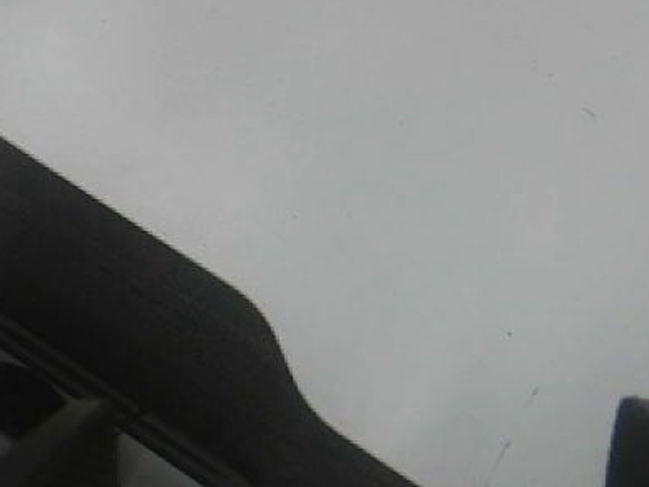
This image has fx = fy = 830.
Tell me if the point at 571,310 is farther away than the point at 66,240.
Nope
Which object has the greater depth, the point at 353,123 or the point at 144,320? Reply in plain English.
the point at 144,320
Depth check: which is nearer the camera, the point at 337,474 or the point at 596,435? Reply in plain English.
Closer: the point at 596,435
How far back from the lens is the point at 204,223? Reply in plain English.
Close to 0.344 metres.
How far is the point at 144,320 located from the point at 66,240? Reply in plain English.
Roughly 0.154 metres in a straight line.
